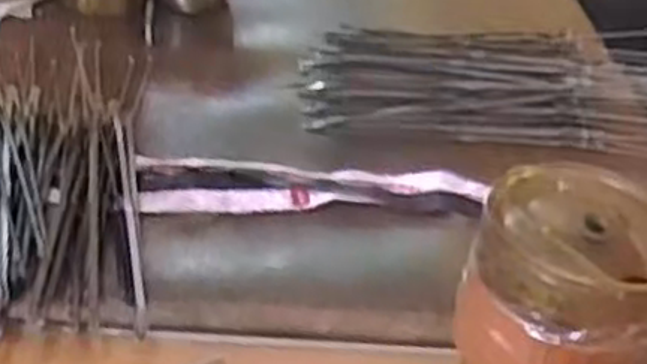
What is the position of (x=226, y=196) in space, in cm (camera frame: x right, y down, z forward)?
(-5.3, 0.8, 58.1)

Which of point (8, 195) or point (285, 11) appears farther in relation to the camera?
point (285, 11)

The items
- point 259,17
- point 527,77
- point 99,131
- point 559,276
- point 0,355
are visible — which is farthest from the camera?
point 259,17

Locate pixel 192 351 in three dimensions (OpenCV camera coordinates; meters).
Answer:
(-0.062, 0.080, 0.495)

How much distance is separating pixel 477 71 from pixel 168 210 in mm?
240

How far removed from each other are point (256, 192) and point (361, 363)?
5.04 inches

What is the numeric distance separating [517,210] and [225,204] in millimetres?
182

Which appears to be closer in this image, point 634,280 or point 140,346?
point 634,280

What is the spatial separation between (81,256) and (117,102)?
0.146 metres

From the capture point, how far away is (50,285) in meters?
0.498

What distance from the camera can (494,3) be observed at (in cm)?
84.1

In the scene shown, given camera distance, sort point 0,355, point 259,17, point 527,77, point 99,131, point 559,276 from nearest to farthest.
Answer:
point 559,276 < point 0,355 < point 99,131 < point 527,77 < point 259,17

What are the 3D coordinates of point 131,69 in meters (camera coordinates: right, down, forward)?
(-0.126, -0.073, 0.678)

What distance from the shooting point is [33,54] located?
66.9cm

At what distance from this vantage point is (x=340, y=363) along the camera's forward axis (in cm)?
50.5

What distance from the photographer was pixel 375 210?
0.597 meters

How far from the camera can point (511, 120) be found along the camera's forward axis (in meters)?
0.677

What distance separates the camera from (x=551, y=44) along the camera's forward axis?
0.754m

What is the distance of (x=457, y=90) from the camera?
681 millimetres

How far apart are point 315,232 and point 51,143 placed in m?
0.160

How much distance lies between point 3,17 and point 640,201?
0.458 metres

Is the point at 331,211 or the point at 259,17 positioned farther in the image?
the point at 259,17

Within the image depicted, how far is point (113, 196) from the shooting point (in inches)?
22.33
